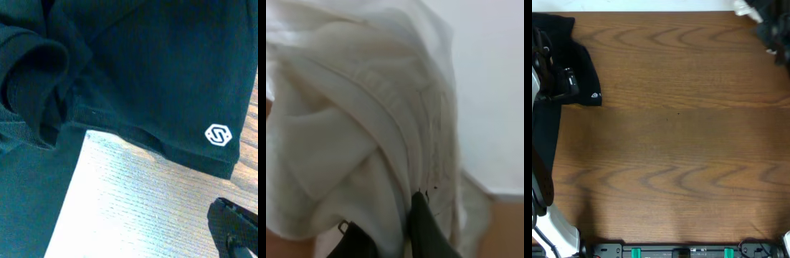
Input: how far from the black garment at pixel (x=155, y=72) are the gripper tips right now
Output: 11.8 centimetres.
